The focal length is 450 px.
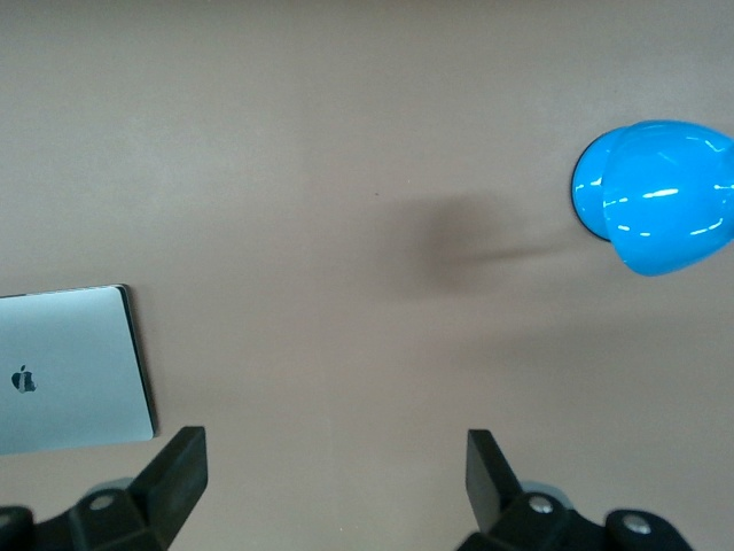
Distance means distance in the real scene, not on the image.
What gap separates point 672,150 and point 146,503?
359 millimetres

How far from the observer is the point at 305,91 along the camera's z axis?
528mm

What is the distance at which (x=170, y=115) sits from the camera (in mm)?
532

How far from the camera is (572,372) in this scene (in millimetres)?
586

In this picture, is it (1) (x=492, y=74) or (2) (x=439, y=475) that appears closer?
(1) (x=492, y=74)

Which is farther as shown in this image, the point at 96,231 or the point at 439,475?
the point at 439,475

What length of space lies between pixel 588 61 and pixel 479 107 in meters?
0.140

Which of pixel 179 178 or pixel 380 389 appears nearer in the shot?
pixel 179 178

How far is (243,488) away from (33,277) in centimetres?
39.0

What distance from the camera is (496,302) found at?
0.571 metres

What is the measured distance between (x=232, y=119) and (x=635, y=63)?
489mm

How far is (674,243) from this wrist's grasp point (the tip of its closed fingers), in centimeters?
28.0

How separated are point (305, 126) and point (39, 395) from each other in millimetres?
490

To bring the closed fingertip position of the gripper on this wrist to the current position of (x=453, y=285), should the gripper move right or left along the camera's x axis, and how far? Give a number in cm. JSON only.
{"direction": "right", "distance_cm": 11.7}

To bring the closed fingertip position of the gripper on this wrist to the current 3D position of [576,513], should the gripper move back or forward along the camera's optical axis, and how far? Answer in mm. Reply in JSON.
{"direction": "back", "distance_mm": 57}

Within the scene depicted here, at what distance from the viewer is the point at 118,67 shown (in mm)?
523

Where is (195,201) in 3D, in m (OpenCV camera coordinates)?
(-0.216, -0.094, 0.548)

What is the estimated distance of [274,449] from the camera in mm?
600

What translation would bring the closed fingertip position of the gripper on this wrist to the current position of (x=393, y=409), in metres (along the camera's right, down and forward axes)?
(0.043, 0.116, 0.429)

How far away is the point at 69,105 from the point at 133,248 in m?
0.185

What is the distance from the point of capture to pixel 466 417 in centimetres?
59.5

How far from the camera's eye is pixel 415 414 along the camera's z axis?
1.949ft

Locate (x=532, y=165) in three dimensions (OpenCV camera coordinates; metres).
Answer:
(0.200, -0.137, 0.545)

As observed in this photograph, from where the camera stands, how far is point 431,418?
0.595 m

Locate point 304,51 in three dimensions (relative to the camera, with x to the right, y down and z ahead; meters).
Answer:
(-0.077, -0.267, 0.521)
